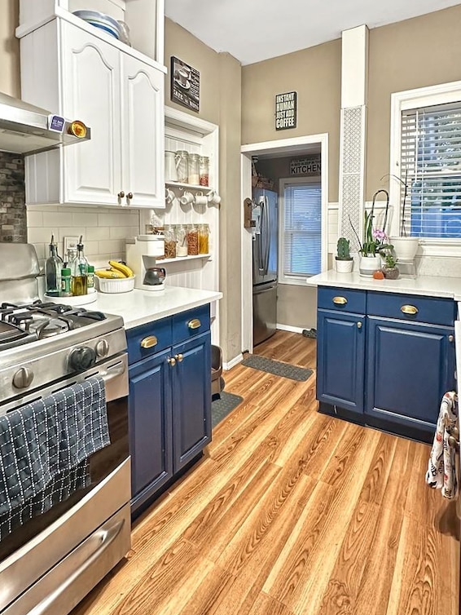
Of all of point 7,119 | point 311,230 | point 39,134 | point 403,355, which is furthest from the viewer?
point 311,230

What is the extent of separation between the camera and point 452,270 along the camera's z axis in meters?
2.86

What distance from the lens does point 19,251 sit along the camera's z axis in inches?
74.3

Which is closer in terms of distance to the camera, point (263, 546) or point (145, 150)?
point (263, 546)

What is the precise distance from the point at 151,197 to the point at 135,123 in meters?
0.40

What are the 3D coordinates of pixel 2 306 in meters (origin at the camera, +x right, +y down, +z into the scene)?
(-0.95, -0.01, 1.67)

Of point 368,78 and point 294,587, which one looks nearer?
point 294,587

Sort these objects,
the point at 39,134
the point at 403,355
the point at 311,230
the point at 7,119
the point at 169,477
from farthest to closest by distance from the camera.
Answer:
the point at 311,230, the point at 403,355, the point at 169,477, the point at 39,134, the point at 7,119

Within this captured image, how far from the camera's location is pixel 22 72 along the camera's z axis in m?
1.89

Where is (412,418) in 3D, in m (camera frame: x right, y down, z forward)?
(1.12, 0.68, 2.46)

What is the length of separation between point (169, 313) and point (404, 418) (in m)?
1.66

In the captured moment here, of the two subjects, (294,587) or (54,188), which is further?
(54,188)

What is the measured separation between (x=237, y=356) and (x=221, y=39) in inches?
108

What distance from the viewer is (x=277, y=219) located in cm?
489

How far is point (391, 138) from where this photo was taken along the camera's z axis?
2.99 metres

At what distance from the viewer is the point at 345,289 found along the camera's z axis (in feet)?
8.57

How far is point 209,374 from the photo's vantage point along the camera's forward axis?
2.20 m

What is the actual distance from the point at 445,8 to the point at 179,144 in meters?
2.13

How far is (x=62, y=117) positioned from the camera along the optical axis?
5.49ft

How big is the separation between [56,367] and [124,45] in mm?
1717

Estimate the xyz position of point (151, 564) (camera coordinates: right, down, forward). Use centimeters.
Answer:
(-32, 104, 164)

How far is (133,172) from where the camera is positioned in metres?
2.18

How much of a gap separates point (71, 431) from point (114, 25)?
199 cm
